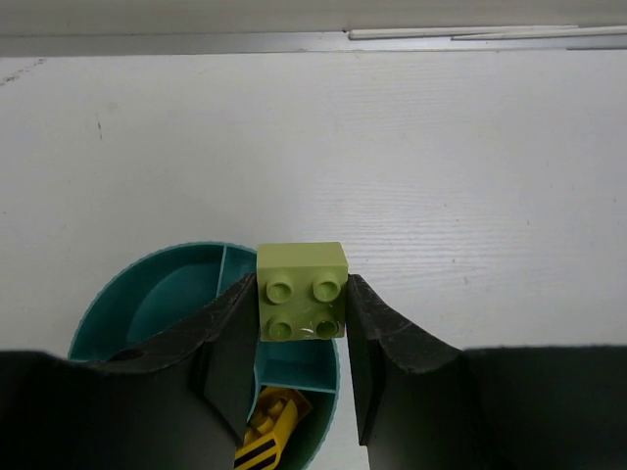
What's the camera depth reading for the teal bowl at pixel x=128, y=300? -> 246 mm
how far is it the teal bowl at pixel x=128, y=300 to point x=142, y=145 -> 139 mm
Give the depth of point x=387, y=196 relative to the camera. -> 327 mm
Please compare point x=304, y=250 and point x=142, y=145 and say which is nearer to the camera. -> Point x=304, y=250
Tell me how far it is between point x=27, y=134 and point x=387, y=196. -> 301 mm
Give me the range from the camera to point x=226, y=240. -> 312 mm
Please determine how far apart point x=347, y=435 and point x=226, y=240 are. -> 182 mm
